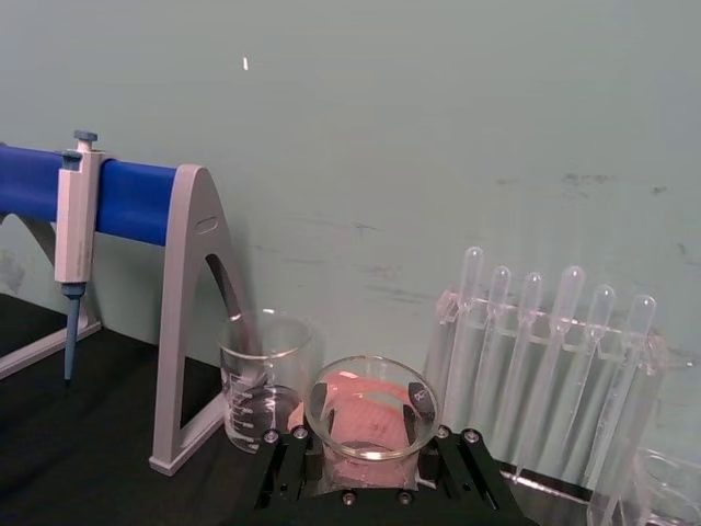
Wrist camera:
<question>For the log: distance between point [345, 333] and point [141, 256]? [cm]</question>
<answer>Approximately 29.3 cm.</answer>
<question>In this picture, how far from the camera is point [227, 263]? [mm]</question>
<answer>Approximately 422 mm.</answer>
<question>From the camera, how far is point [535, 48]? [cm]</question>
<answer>Approximately 30.9 cm.</answer>
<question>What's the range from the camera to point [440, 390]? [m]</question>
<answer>Approximately 0.432 m.</answer>
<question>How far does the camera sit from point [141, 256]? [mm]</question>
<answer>Approximately 555 mm.</answer>
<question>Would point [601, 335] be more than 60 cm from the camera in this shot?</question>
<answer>No.</answer>
